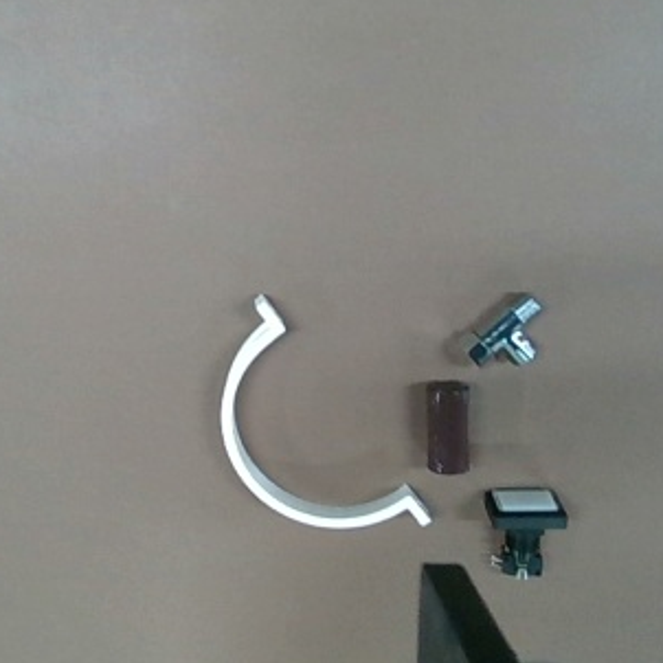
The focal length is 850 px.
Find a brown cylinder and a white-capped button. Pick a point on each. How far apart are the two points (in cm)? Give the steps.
Brown cylinder: at (448, 429), depth ~ 59.1 cm
White-capped button: at (525, 514), depth ~ 59.0 cm
Gap across the image ~ 8.0 cm
Depth gap = 59.1 - 59.0 = 0.1 cm
Straight-line distance = sqrt(gap across the image**2 + depth gap**2) = sqrt(8.0**2 + 0.1**2) = 8.0 cm
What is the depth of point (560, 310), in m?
0.592
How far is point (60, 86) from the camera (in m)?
0.599
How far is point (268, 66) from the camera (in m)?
0.584
